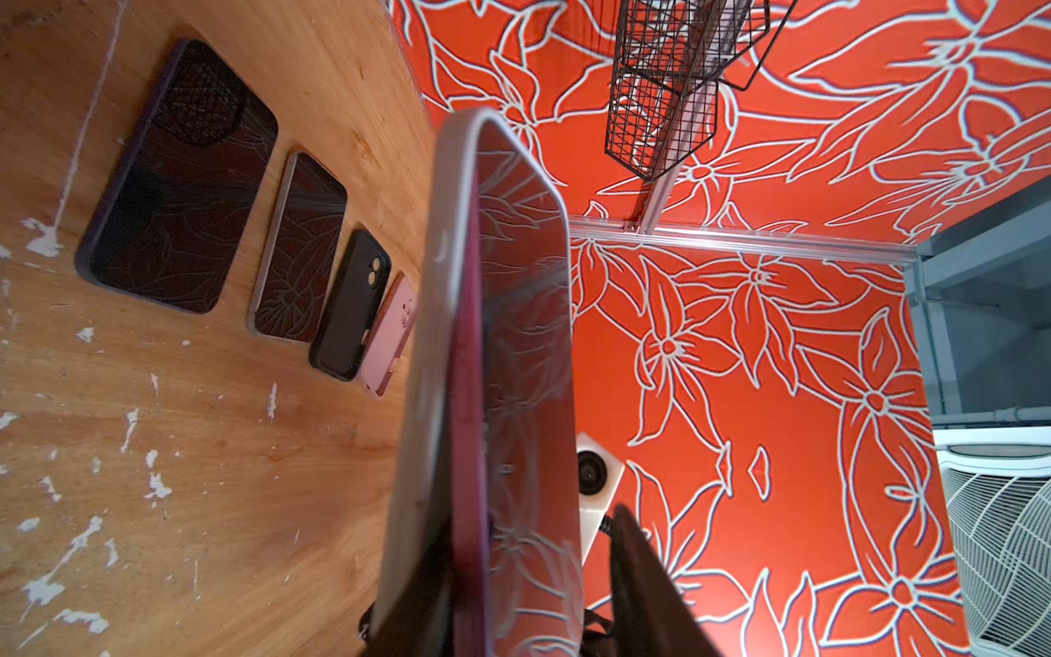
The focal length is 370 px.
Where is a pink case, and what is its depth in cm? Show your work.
Position in the image: (396, 320)
Edge pixels: (366, 388), (411, 283)
Apparent size = √((411 − 366)² + (388 − 283)²) = 114 px
True size ≈ 16.0 cm
Depth = focal length × true size ÷ apparent size = 370 × 16.0 ÷ 114 = 51.9 cm
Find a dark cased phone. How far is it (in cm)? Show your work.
Position in the image: (337, 350)
Edge pixels: (329, 373), (376, 241)
Apparent size = √((376 − 329)² + (373 − 241)²) = 140 px
True size ≈ 15.2 cm
Depth = focal length × true size ÷ apparent size = 370 × 15.2 ÷ 140 = 40.2 cm
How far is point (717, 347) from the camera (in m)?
0.750
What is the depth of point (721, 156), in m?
0.607
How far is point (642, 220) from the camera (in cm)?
75.5
